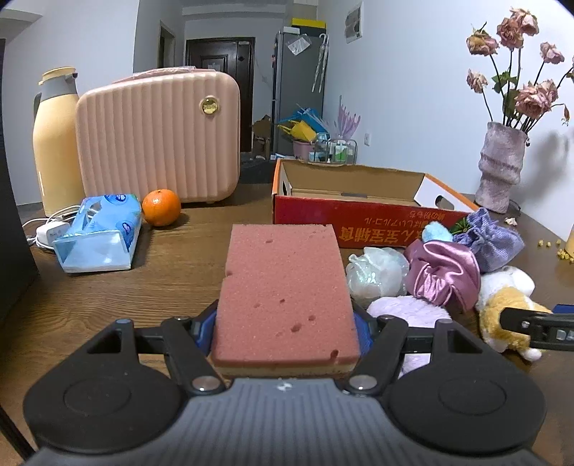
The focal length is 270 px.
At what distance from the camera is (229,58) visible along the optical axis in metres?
3.612

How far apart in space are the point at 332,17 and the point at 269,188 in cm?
275.8

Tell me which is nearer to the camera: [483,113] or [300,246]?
[300,246]

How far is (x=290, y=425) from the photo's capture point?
0.151 ft

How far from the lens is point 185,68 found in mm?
396

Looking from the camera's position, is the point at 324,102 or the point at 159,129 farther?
the point at 324,102

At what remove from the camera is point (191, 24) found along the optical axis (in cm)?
313.3

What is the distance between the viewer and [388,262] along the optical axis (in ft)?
0.764

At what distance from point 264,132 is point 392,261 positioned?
400.5 cm

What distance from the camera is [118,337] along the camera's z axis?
0.264 ft

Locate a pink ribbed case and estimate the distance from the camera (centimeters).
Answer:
[158, 136], 37.3 centimeters

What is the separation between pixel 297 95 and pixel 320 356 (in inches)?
117.82

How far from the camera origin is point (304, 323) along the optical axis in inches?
4.61

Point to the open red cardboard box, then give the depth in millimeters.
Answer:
(359, 219), 327 millimeters

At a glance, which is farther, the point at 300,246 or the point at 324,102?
the point at 324,102

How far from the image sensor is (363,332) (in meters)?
0.106

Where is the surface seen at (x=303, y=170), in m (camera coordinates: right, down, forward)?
(0.035, -0.136, 0.519)

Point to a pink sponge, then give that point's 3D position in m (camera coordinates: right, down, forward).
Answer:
(285, 290), at (0.000, 0.025, 0.131)

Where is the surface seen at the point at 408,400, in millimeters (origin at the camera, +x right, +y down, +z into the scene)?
(29, 38, 50)

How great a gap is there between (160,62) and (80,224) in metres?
3.706
